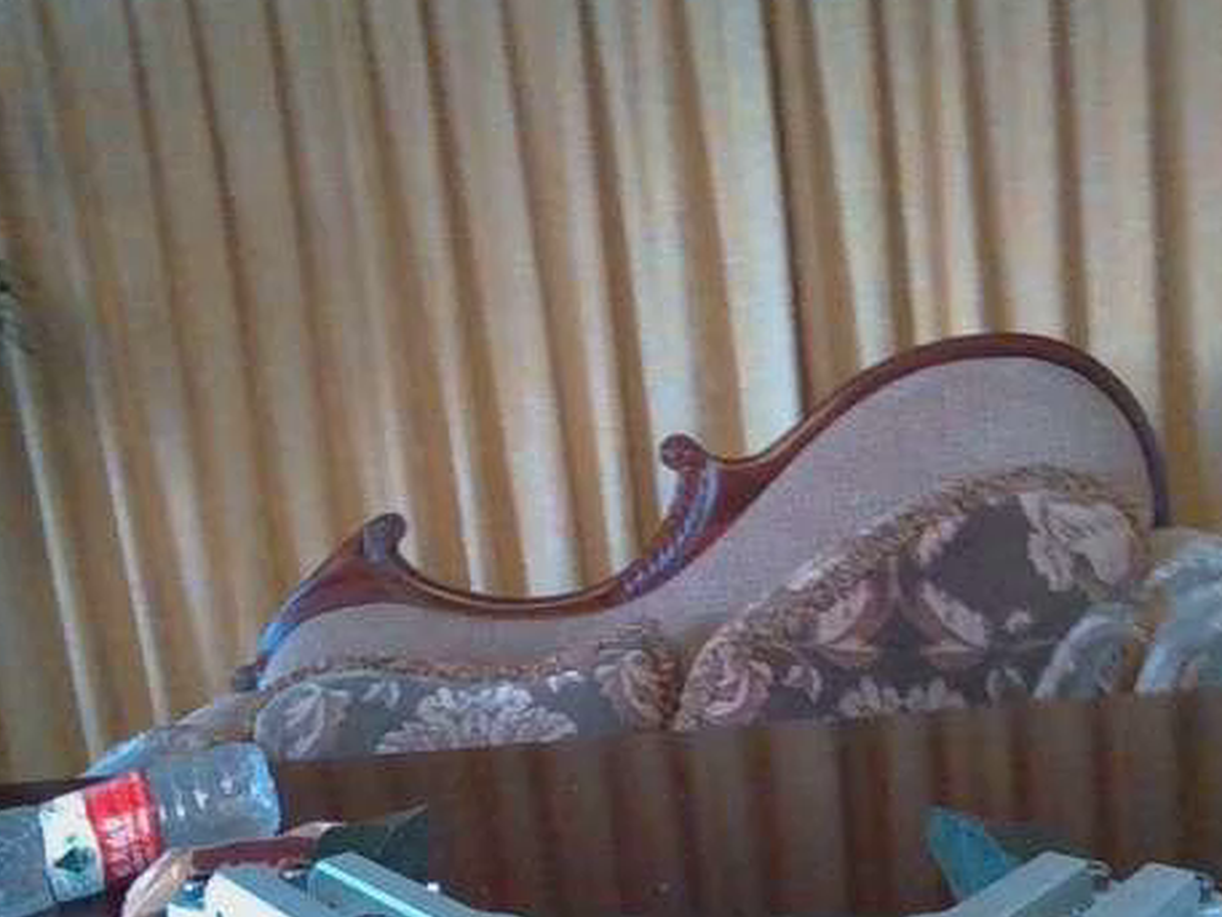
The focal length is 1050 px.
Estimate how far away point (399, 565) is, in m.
1.95
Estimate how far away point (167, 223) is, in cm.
242.5
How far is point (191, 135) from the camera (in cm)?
238.4
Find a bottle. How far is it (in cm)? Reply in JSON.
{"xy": [14, 862], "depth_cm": 52.7}
